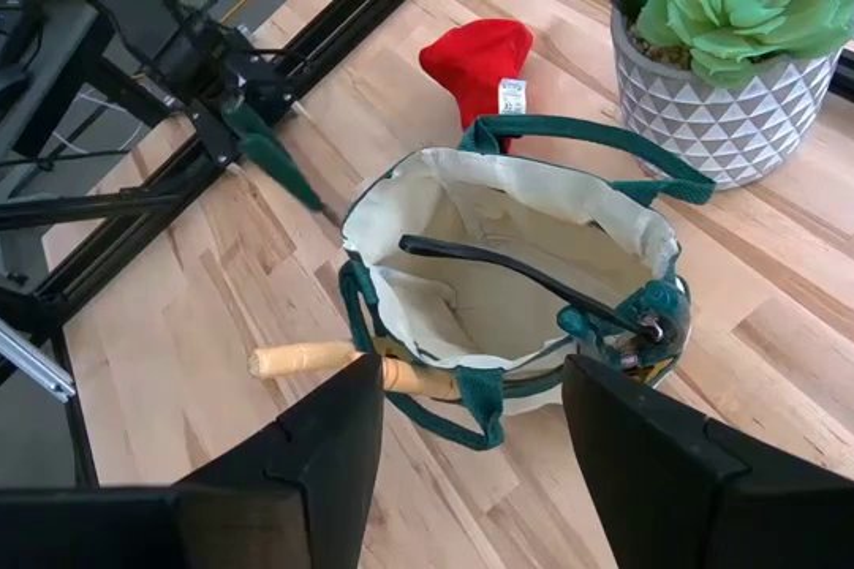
To make the wooden handle at (415, 380) as far from the camera as the small white tag at (513, 86), which way would the wooden handle at (415, 380) need to move, toward the camera or away from the camera? away from the camera
If the rule is 'grab the small white tag at (513, 86) unless it is closer to the camera than the wooden handle at (415, 380)', should the small white tag at (513, 86) be grabbed? yes
If this photo were flipped upside down, would the small white tag at (513, 86) appear below the wooden handle at (415, 380)? yes
